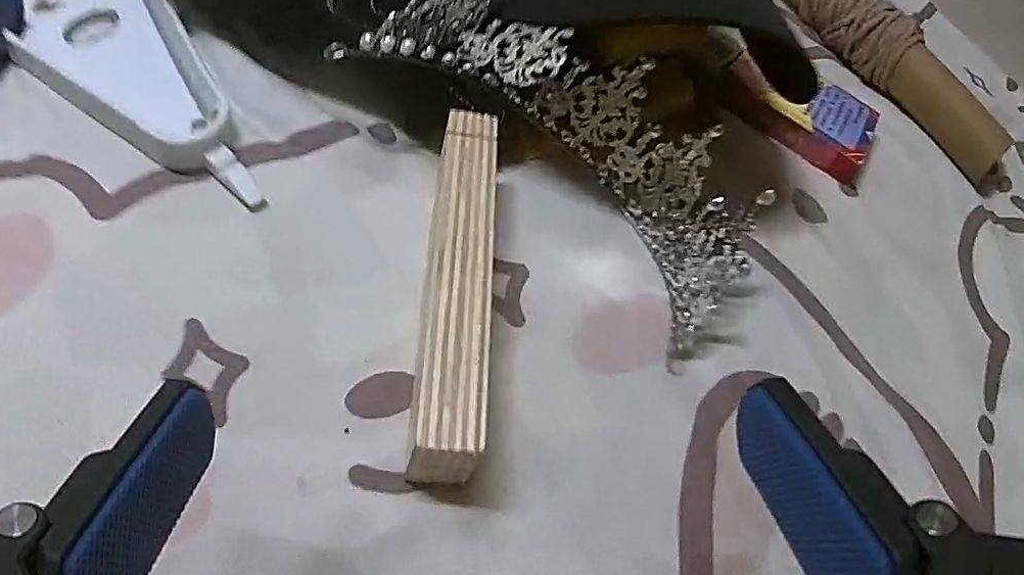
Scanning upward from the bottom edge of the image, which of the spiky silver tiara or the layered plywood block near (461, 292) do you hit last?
the spiky silver tiara
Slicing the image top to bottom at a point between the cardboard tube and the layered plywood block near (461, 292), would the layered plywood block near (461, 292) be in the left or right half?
left
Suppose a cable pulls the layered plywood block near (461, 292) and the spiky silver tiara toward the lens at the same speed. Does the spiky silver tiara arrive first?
no
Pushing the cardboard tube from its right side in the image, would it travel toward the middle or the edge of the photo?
the middle
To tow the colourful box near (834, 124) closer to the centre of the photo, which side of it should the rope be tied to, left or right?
left
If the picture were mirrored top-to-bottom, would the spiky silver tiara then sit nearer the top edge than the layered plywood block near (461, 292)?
no
